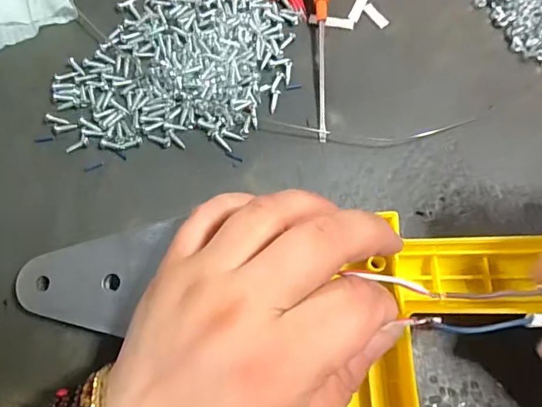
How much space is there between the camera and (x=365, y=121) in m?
0.269

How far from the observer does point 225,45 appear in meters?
0.261

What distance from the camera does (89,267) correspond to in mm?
211

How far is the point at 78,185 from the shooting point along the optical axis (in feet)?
0.782

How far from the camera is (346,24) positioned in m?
0.286

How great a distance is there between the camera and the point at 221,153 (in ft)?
0.828

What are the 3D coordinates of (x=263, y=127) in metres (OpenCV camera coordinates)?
(-0.006, -0.043, 0.259)

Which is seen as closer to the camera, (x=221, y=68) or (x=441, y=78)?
(x=221, y=68)

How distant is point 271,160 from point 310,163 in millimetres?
22

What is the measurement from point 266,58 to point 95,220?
0.452ft

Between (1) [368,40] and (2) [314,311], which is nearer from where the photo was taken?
(2) [314,311]

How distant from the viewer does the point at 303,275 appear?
0.155 m

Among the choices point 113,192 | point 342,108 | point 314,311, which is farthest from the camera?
point 342,108

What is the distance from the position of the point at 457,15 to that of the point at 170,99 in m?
0.187

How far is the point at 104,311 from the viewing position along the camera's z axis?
0.684ft

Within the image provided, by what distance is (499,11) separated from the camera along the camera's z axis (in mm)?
299

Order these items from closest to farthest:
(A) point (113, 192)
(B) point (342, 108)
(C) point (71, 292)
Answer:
(C) point (71, 292), (A) point (113, 192), (B) point (342, 108)

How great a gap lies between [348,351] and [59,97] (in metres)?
0.208

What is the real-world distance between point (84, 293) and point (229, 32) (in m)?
0.171

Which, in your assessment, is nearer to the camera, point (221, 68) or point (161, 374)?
point (161, 374)

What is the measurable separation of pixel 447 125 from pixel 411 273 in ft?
0.320

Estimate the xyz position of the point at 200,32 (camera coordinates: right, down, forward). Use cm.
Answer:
(-4.4, -10.4, 26.9)

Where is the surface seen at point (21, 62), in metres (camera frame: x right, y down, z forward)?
(-0.154, -0.087, 0.257)
